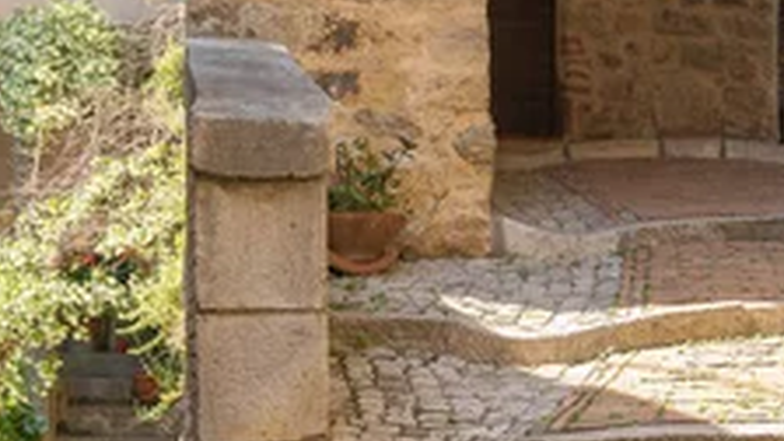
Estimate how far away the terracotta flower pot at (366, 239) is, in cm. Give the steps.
Edge pixels: (327, 242), (401, 242)
Real span: about 28.4 cm
Apparent span = 401 - 327 = 74 px
Focal length: about 2040 px
Depth = focal length * real span / apparent span = 2040 * 28.4 / 74 = 782.9 cm
